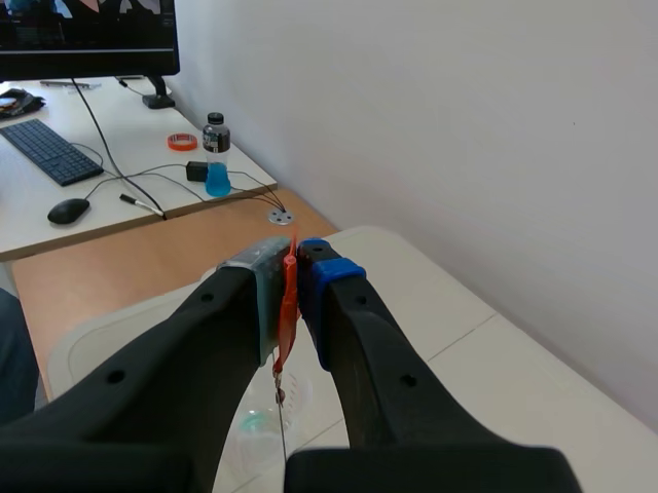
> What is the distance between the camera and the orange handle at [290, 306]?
approx. 122 mm
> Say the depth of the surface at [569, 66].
approx. 555 mm
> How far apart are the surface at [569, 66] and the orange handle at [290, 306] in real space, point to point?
approx. 613 mm
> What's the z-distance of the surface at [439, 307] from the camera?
approx. 599 mm
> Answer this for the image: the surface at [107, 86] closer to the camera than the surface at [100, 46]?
no
